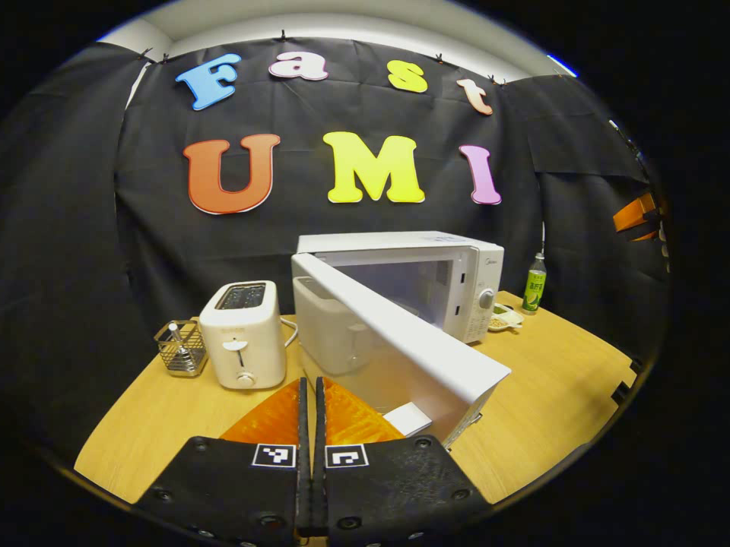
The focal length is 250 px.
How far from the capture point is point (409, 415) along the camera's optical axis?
10.9 centimetres

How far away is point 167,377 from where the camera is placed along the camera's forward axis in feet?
0.976

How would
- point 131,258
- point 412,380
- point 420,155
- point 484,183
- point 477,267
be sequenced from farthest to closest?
point 484,183 → point 420,155 → point 131,258 → point 477,267 → point 412,380

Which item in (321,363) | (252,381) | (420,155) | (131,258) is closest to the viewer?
(321,363)

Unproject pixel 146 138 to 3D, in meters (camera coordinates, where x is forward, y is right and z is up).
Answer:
(0.412, -0.658, 0.514)

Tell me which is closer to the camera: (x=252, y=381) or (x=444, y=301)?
(x=252, y=381)

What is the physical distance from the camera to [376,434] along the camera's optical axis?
78mm

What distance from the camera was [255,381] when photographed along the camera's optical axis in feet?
1.040

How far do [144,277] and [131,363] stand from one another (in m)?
0.320

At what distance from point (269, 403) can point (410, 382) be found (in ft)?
0.247

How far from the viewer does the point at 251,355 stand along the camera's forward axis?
0.989 feet

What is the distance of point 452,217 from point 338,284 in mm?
729

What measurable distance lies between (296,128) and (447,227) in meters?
0.624

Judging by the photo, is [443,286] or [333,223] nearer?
[443,286]

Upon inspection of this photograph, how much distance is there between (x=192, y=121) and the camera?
473 millimetres

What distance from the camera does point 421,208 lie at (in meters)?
0.783

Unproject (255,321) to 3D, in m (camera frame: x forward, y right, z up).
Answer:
(0.295, -0.145, -0.074)

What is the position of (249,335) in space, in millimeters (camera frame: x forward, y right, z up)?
(293, -154, -97)

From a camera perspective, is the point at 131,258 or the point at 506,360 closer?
the point at 506,360

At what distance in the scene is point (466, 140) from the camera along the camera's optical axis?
790 millimetres

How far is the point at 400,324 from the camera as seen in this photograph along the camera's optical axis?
0.148 m

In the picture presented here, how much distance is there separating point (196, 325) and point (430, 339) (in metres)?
0.415

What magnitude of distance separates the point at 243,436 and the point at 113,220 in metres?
0.771
